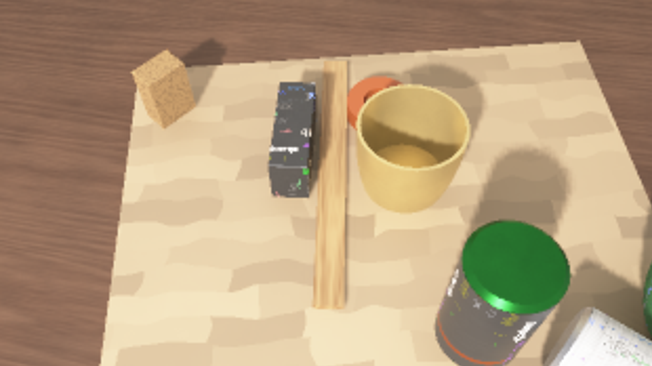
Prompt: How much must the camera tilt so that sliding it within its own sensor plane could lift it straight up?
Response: Approx. 55°

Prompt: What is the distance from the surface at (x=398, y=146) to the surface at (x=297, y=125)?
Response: Approx. 104 millimetres

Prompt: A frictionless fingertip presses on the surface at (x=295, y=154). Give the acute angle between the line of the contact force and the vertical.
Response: Approx. 1°

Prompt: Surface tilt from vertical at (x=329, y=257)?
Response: Approx. 90°

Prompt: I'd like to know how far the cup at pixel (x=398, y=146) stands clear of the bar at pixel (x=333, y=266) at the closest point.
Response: Approx. 13 millimetres

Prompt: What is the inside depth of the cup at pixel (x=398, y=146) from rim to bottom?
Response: Approx. 70 millimetres

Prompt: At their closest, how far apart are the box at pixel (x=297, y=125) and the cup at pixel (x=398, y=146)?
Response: Approx. 40 millimetres

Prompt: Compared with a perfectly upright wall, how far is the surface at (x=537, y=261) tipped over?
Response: Approx. 90°

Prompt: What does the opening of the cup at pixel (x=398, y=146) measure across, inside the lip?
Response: Approx. 87 millimetres

